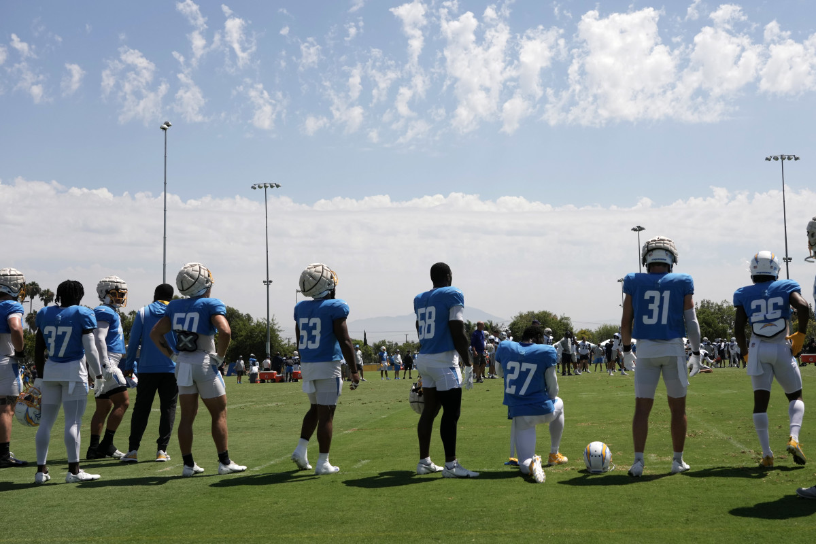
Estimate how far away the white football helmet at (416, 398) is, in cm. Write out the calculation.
Opposite edges: (415, 381), (419, 414)
True span ≈ 37.9 cm
Span in the image = √((419 - 415)² + (414 - 381)²) = 33 px
Focal length ≈ 720 px
Depth = focal length · true span / span in the image = 720 · 37.9 / 33 = 826.9 cm
